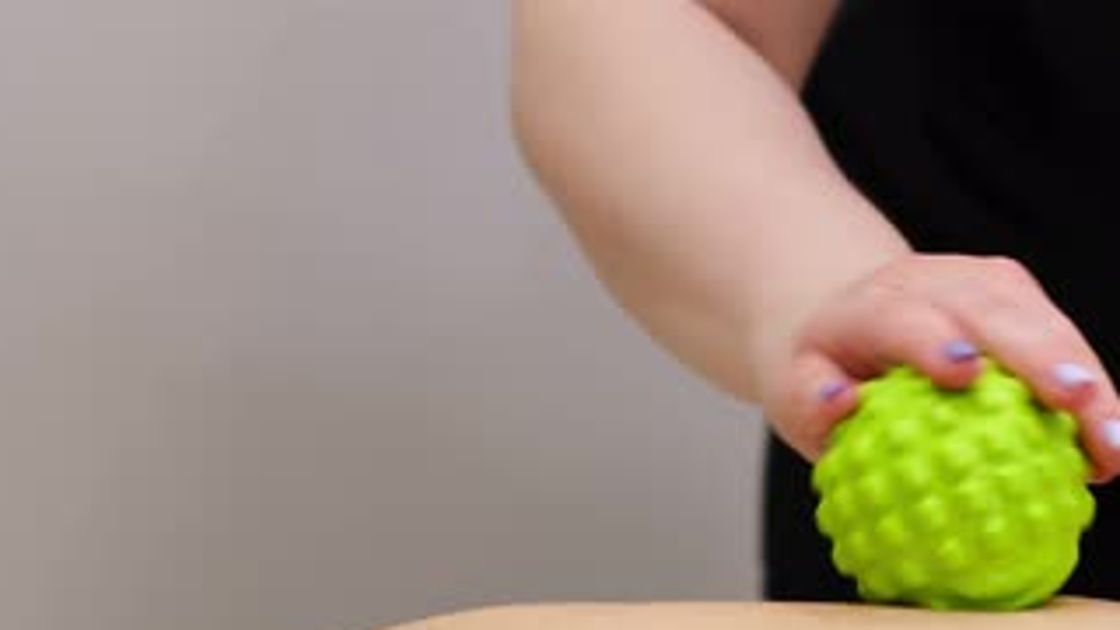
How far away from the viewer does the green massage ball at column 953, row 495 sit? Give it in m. 0.888m
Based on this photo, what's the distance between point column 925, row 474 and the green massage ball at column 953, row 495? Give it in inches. 0.4in
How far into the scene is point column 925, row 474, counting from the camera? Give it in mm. 891mm
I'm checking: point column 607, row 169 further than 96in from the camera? No
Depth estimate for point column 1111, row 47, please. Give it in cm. 121.0cm
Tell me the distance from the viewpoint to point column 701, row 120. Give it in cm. 108.9cm
